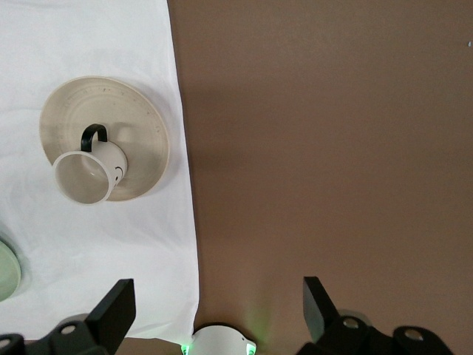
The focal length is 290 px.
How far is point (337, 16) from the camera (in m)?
0.44
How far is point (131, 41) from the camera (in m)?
0.46
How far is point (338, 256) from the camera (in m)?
0.61
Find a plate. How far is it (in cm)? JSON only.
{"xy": [84, 101], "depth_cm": 49.5}
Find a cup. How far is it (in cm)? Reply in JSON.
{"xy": [87, 174], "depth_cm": 54.1}
